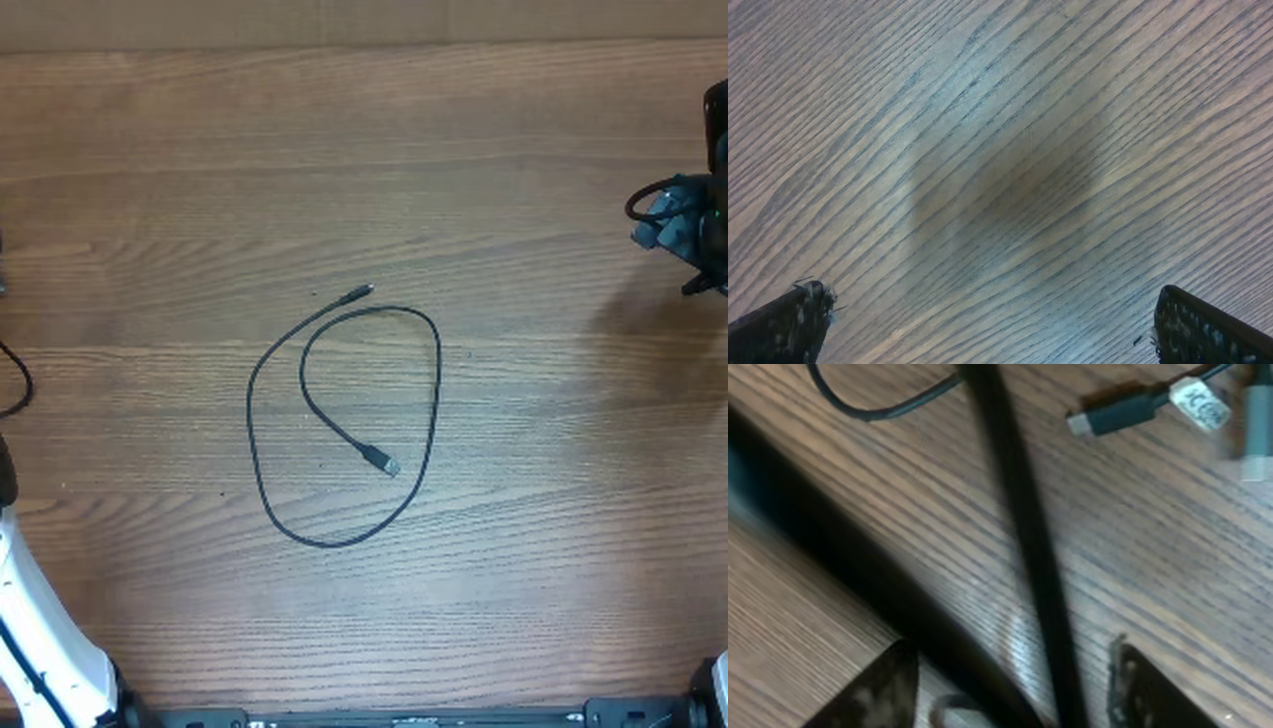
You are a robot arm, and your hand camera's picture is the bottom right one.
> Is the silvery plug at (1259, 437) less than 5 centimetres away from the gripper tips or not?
No
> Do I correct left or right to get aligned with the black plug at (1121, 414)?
right
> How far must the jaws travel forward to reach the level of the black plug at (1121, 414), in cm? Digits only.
9.2
